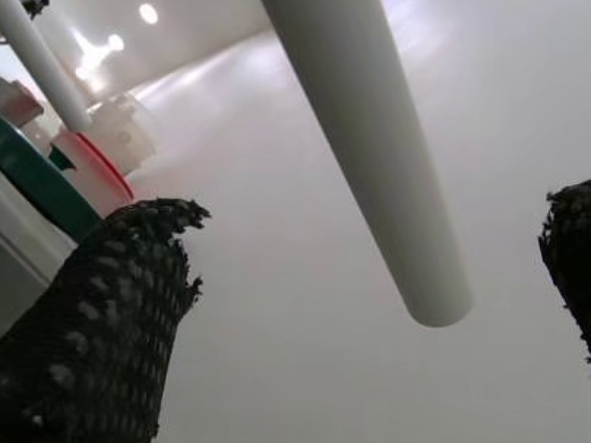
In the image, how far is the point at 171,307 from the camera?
86 mm

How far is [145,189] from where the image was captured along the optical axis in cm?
93.0

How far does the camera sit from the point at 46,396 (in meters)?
0.063

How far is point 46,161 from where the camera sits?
2.416 feet

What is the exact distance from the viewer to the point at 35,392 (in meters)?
0.064

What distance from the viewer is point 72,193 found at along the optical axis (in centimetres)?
76.0

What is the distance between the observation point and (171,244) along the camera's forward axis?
8.8cm

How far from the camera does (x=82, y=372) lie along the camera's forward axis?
6.6cm

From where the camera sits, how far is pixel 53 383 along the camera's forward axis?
2.52 inches
